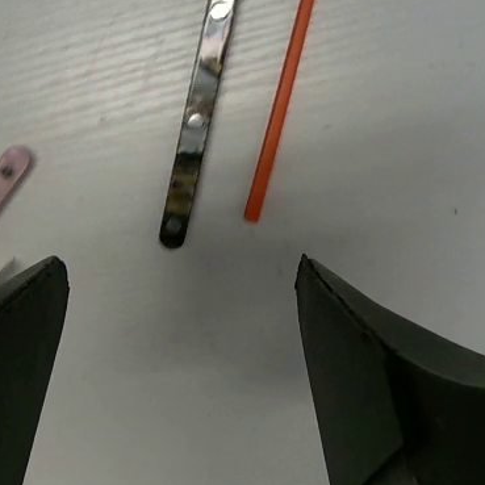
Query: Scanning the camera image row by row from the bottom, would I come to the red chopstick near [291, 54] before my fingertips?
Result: no
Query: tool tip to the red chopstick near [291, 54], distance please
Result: roughly 0.118 m
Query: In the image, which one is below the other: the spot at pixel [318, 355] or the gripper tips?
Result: the spot at pixel [318, 355]
